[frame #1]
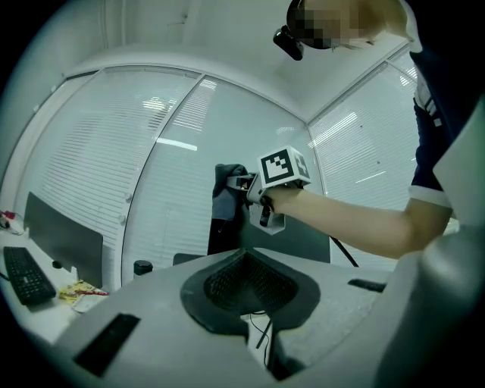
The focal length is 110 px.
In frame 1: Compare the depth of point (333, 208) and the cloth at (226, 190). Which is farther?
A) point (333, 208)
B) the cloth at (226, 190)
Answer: B)
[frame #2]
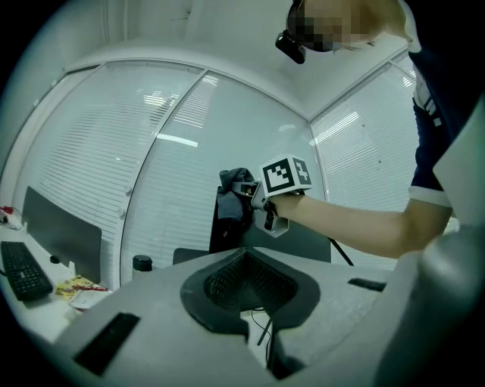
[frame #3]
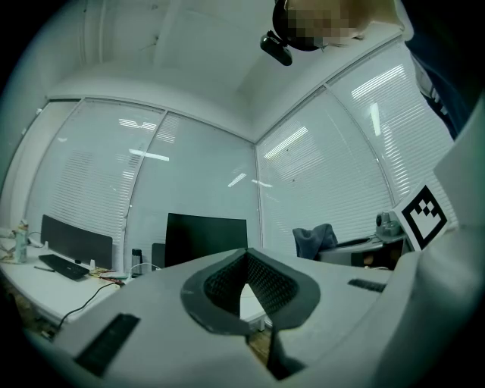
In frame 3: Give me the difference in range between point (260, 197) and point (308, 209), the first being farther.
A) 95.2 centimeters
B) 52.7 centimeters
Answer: B)
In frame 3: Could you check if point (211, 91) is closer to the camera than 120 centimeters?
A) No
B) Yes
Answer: A)
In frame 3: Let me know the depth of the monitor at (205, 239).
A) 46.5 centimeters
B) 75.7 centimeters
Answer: B)
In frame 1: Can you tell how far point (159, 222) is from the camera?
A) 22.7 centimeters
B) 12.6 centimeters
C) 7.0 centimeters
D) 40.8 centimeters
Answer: D)
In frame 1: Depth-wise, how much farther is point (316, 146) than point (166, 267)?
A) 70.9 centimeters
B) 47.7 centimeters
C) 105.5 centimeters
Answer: A)
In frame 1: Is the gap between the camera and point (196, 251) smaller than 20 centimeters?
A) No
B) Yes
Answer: A)
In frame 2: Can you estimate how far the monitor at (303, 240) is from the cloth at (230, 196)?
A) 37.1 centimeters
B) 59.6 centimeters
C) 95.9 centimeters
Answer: A)
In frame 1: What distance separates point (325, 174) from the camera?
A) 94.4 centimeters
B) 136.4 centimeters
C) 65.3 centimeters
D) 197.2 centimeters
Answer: A)
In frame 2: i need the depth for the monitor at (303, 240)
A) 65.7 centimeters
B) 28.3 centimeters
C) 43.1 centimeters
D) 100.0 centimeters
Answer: C)
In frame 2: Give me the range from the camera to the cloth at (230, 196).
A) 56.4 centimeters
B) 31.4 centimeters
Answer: B)
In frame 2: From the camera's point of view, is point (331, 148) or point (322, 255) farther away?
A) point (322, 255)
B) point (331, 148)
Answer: B)
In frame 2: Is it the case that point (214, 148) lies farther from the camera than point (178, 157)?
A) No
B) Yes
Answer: B)
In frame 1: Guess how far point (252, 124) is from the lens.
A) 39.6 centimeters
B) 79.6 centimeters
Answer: B)
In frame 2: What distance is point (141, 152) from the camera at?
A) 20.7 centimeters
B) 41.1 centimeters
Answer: B)
